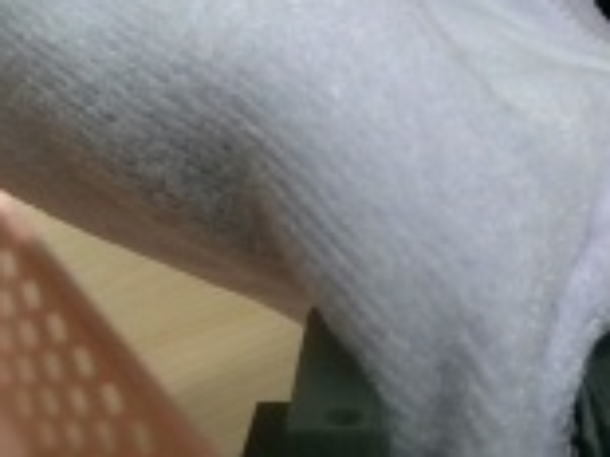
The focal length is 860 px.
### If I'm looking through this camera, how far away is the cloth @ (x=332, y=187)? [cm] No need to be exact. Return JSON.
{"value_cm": 9}

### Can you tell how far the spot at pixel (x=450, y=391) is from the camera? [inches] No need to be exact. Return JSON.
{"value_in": 3}

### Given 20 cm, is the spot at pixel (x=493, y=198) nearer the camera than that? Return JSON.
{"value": true}

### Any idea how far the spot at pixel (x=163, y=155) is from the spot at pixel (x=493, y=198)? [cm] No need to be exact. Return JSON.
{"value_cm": 4}

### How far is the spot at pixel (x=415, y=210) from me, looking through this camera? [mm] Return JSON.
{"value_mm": 85}

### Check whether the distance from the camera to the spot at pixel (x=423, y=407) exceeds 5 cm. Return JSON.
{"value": true}

